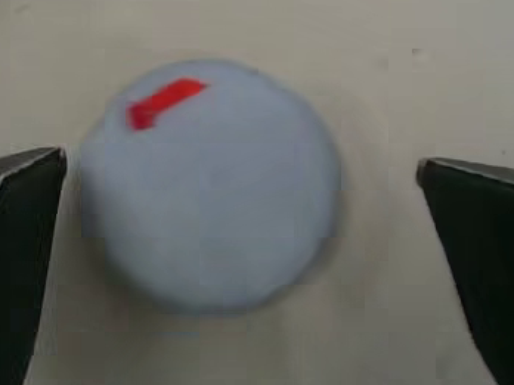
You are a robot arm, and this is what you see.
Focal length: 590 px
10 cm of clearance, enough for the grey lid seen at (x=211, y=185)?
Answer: yes
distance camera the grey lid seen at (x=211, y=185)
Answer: around 9.4 cm
